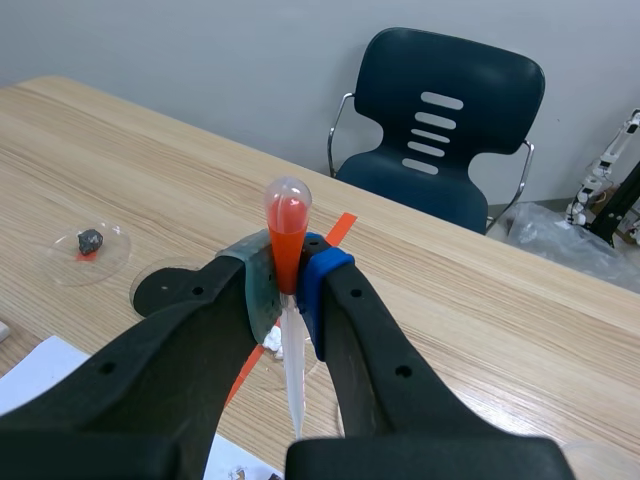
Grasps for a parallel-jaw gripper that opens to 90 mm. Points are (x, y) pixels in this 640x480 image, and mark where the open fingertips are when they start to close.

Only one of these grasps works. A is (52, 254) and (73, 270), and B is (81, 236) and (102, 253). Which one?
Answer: B

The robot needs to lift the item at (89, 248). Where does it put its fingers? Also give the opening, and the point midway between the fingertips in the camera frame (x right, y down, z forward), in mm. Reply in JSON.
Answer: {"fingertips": [[67, 259], [114, 232]], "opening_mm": 57, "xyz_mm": [-272, 8, 449]}

